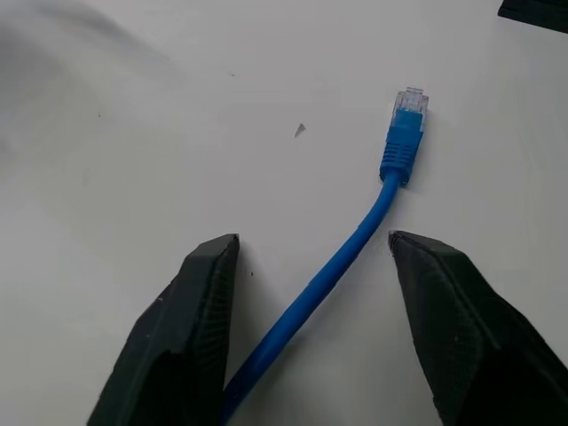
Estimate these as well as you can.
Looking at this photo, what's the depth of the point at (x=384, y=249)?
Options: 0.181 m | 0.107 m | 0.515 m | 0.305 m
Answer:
0.107 m
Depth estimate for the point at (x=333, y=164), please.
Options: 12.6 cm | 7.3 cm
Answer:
12.6 cm
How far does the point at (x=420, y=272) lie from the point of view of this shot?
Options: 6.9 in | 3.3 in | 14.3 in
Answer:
3.3 in
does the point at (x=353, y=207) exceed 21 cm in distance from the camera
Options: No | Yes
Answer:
No
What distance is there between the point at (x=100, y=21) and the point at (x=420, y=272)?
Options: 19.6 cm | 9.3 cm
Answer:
19.6 cm
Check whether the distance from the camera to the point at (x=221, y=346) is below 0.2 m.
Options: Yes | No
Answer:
Yes
